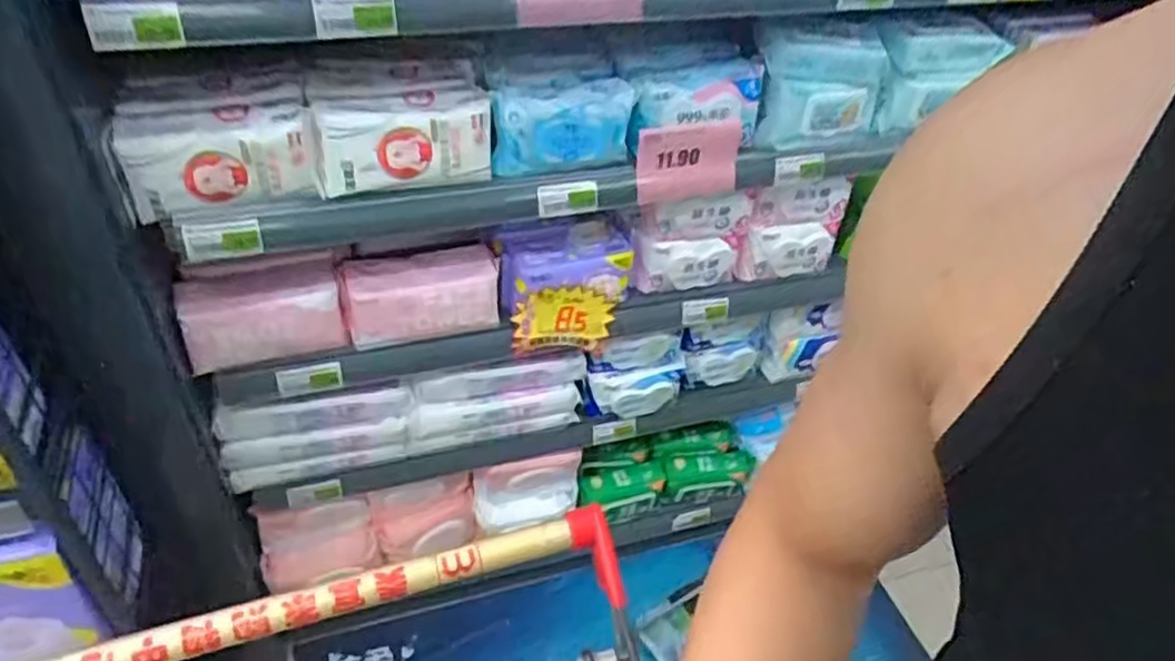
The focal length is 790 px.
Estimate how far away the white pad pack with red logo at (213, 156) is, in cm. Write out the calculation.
Edge pixels: (118, 163), (314, 148)
True size ≈ 21.3 cm
Size in the image = sqrt((314 - 118)^2 + (163 - 148)^2) = 197 px
Distance = focal length * true size / size in the image = 790 * 21.3 / 197 = 85.4 cm
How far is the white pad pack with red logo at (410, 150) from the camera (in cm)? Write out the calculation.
Edge pixels: (315, 150), (490, 133)
True size ≈ 20.6 cm
Size in the image = sqrt((490 - 315)^2 + (150 - 133)^2) = 176 px
Distance = focal length * true size / size in the image = 790 * 20.6 / 176 = 92.5 cm
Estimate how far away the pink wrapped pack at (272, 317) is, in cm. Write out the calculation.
Edge pixels: (180, 328), (339, 297)
True size ≈ 21.0 cm
Size in the image = sqrt((339 - 180)^2 + (328 - 297)^2) = 162 px
Distance = focal length * true size / size in the image = 790 * 21.0 / 162 = 102.4 cm
